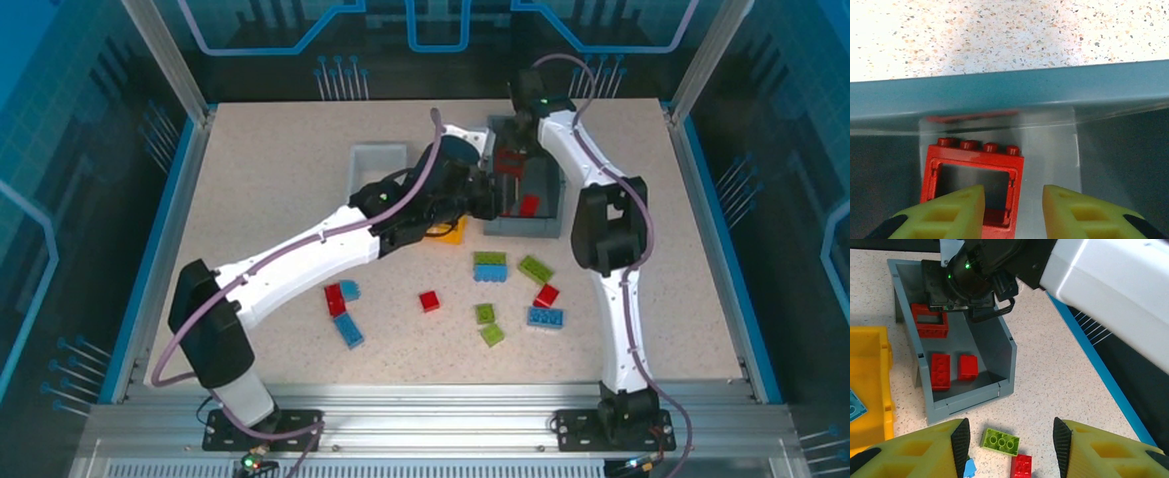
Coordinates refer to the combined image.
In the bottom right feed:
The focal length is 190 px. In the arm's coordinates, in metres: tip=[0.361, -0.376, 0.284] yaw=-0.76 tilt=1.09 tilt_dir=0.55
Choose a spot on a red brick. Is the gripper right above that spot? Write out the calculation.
Red brick: pixel (1020, 468)
Where the gripper would land: (936, 461)
Gap right in the image ≈ 0.137 m
Gap up in the image ≈ -0.006 m
Image right, in the arm's axes = (cos(yaw), sin(yaw)) = (cos(-0.76), sin(-0.76)) = (0.725, -0.689)
Image up, in the arm's axes = (-sin(yaw), cos(yaw)) = (0.689, 0.725)
Move = gap right × image right + gap up × image up = 0.137 × (0.725, -0.689) + (-0.006) × (0.689, 0.725) = (0.095, -0.099) m
Goal = tip + move = (0.361, -0.376) + (0.095, -0.099) = (0.456, -0.475) m
Distance to move = √(0.095² + (-0.099)²) = 0.137 m
Lined up (within 0.02 m)? 0.137 ≥ 0.02, so no
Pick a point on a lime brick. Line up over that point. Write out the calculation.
Lime brick: pixel (999, 441)
Where the gripper would land: (936, 461)
Gap right in the image ≈ 0.098 m
Gap up in the image ≈ 0.034 m
Image right, in the arm's axes = (cos(yaw), sin(yaw)) = (cos(-0.76), sin(-0.76)) = (0.725, -0.689)
Image up, in the arm's axes = (-sin(yaw), cos(yaw)) = (0.689, 0.725)
Move = gap right × image right + gap up × image up = 0.098 × (0.725, -0.689) + 0.034 × (0.689, 0.725) = (0.094, -0.043) m
Goal = tip + move = (0.361, -0.376) + (0.094, -0.043) = (0.455, -0.419) m
Distance to move = √(0.094² + (-0.043)²) = 0.103 m
Lined up already (within 0.02 m)? 0.103 ≥ 0.02, so no
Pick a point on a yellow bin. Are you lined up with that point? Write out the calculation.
Yellow bin: pixel (870, 378)
Where the gripper would land: (936, 461)
Gap right in the image ≈ -0.125 m
Gap up in the image ≈ 0.113 m
Image right, in the arm's axes = (cos(yaw), sin(yaw)) = (cos(-0.76), sin(-0.76)) = (0.725, -0.689)
Image up, in the arm's axes = (-sin(yaw), cos(yaw)) = (0.689, 0.725)
Move = gap right × image right + gap up × image up = -0.125 × (0.725, -0.689) + 0.113 × (0.689, 0.725) = (-0.013, 0.168) m
Goal = tip + move = (0.361, -0.376) + (-0.013, 0.168) = (0.348, -0.208) m
Distance to move = √((-0.013)² + 0.168²) = 0.169 m
Lined up (within 0.02 m)? 0.169 ≥ 0.02, so no
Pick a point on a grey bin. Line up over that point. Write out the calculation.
Grey bin: pixel (1009, 358)
Where the gripper would land: (936, 461)
Gap right in the image ≈ 0.077 m
Gap up in the image ≈ 0.153 m
Image right, in the arm's axes = (cos(yaw), sin(yaw)) = (cos(-0.76), sin(-0.76)) = (0.725, -0.689)
Image up, in the arm's axes = (-sin(yaw), cos(yaw)) = (0.689, 0.725)
Move = gap right × image right + gap up × image up = 0.077 × (0.725, -0.689) + 0.153 × (0.689, 0.725) = (0.161, 0.058) m
Goal = tip + move = (0.361, -0.376) + (0.161, 0.058) = (0.522, -0.318) m
Distance to move = √(0.161² + 0.058²) = 0.171 m
Lined up already (within 0.02 m)? 0.171 ≥ 0.02, so no
